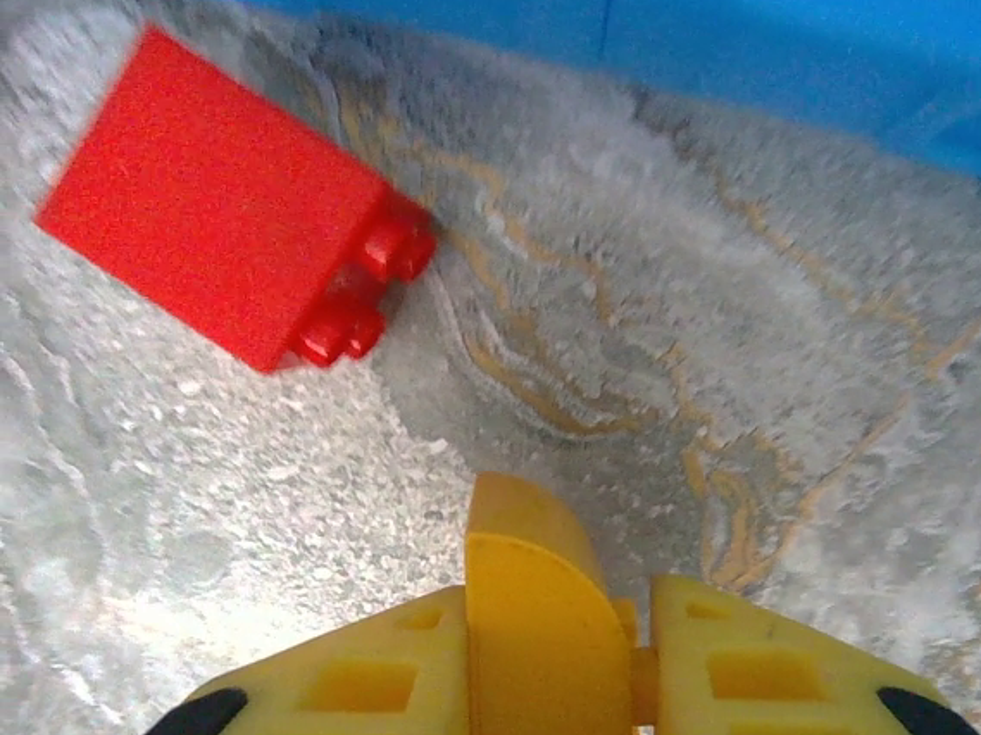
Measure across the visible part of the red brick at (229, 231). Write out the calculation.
Real size ≈ 3.1 cm
Edges: (174, 315), (302, 123)
Size in pixels = √((302 − 174)² + (315 − 123)²) = 231 px
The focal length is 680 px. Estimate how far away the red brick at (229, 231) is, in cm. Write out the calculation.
Distance = focal length × real size / size in pixels = 680 × 3.1 / 231 = 9.1 cm
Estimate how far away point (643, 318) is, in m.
0.122
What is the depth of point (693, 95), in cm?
11.3
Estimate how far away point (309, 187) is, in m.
0.089
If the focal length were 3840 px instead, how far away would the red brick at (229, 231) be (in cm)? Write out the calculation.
Distance = focal length × real size / size in pixels = 3840 × 3.1 / 231 = 51.5 cm
